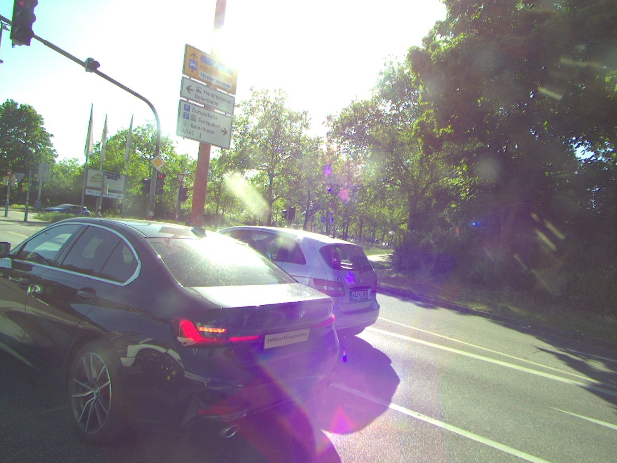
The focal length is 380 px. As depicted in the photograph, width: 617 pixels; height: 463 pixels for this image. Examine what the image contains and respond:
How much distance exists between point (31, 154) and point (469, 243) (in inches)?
2523

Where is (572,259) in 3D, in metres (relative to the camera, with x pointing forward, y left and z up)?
(12.06, -8.76, -0.88)

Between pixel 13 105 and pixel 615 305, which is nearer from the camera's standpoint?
pixel 615 305

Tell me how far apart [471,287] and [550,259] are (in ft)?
9.12

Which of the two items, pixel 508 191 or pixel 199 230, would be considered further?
pixel 508 191

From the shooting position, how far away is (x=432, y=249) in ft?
53.4

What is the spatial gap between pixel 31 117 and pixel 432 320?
66.7 meters

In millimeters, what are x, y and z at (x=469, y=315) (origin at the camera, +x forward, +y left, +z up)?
(10522, -4601, -2301)

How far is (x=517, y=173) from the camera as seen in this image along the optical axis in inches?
457

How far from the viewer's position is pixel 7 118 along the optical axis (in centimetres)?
5549

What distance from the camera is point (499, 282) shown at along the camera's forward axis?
13.3 metres

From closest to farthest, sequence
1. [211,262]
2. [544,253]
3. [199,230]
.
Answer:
[211,262]
[199,230]
[544,253]

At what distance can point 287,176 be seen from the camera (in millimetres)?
39449

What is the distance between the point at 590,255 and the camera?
12.2 m

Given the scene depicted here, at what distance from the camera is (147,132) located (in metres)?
41.6

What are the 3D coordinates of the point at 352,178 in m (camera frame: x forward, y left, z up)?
(30.01, -3.51, 3.99)

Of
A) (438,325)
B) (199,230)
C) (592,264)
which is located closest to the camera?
(199,230)

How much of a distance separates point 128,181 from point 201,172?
15.7m

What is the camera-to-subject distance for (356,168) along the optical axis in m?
32.6

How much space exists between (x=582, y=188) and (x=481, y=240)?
4481 mm

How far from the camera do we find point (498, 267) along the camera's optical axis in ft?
44.0

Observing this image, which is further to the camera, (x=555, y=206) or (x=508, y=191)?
(x=555, y=206)

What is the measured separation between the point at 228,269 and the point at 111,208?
250 ft
